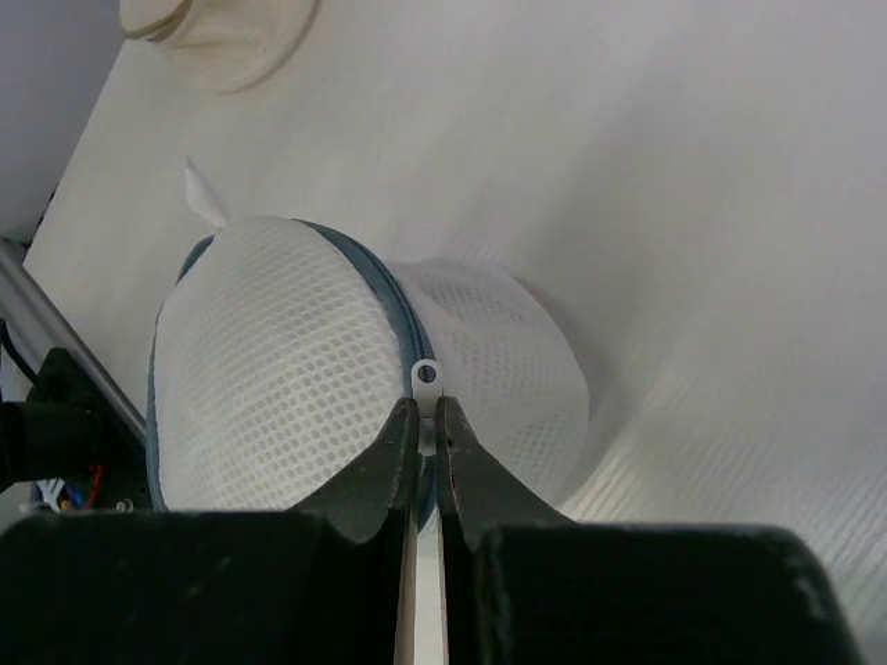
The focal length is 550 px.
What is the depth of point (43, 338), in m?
0.513
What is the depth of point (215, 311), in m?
0.204
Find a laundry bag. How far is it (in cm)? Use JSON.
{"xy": [294, 338], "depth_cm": 18.1}
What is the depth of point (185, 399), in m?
0.208
